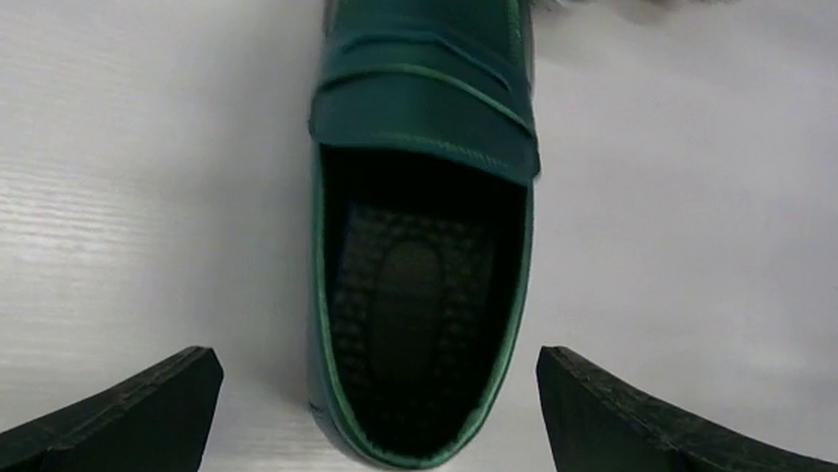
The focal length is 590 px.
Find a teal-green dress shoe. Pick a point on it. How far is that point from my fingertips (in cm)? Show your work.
Where the fingertips would meet: pixel (376, 359), depth ≈ 14.9 cm
Teal-green dress shoe: pixel (419, 124), depth ≈ 21.9 cm
Forward = object depth − fingertip depth = 21.9 − 14.9 = 7.0 cm
Right of the fingertips ≈ 1.3 cm
Down from the fingertips ≈ -7.9 cm
Straight-line distance = √(forward² + right² + down²) = √(7.0² + 1.3² + (-7.9)²) = 10.6 cm
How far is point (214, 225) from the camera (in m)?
0.268
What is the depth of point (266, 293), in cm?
27.8
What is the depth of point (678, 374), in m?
0.398
